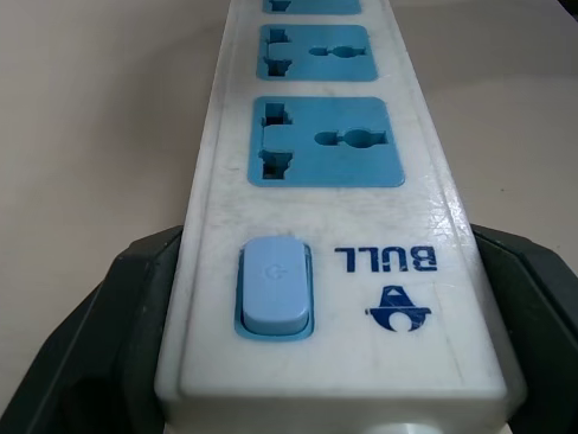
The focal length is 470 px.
Estimate depth: the spot at pixel (361, 422). Answer in a sentence. The camera depth at the spot at pixel (361, 422) is 7.4 centimeters.
Please tell me the depth of the spot at pixel (284, 30) as seen from the camera. Answer in a sentence. The spot at pixel (284, 30) lies at roughly 14.7 centimeters from the camera.
How distant is the spot at pixel (288, 274) from the spot at pixel (284, 30)? Answer in a sentence. Measured point to point, the spot at pixel (284, 30) and the spot at pixel (288, 274) are 9.7 centimeters apart.
How far into the scene is the spot at pixel (566, 38), counting from the camera? Answer in a sentence. The camera sees the spot at pixel (566, 38) at a depth of 22.9 centimeters.
Which of the spot at pixel (46, 225) or the spot at pixel (288, 274) is the shorter distance from the camera? Answer in a sentence. In the comparison between the spot at pixel (46, 225) and the spot at pixel (288, 274), the closer to the camera is the spot at pixel (288, 274).
From the camera, how far is the spot at pixel (485, 233)? Answer in a sentence. The spot at pixel (485, 233) lies at roughly 9.0 centimeters from the camera.
What's the camera depth reading for the spot at pixel (378, 262)? Answer in a sentence. Measured from the camera, the spot at pixel (378, 262) is 8.5 centimeters away.
what's the real distance the spot at pixel (361, 422) to the spot at pixel (485, 233)
Answer in a sentence. The spot at pixel (485, 233) lies at a distance from the spot at pixel (361, 422) of about 4.3 centimeters.
